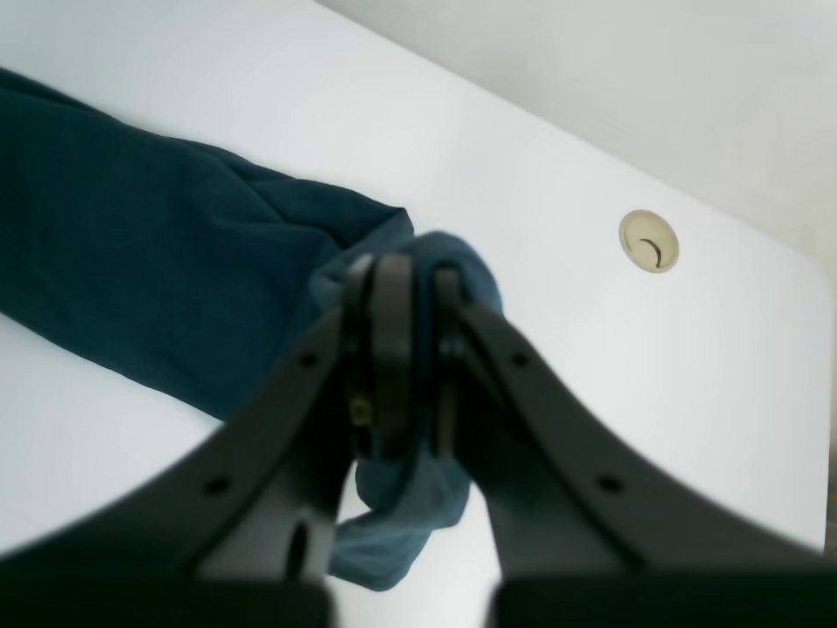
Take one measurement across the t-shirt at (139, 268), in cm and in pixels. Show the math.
Actual size ≈ 17.7 cm
Endpoints: (104, 365), (187, 141)
Size in pixels = √((187 − 104)² + (365 − 141)²) = 239 px
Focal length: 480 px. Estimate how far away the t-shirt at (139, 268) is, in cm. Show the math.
Depth = focal length × actual size ÷ size in pixels = 480 × 17.7 ÷ 239 = 35.5 cm
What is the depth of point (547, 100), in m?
0.504
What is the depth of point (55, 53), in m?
0.367
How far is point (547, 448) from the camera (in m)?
0.065
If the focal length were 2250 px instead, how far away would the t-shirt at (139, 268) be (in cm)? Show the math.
Depth = focal length × actual size ÷ size in pixels = 2250 × 17.7 ÷ 239 = 166.6 cm
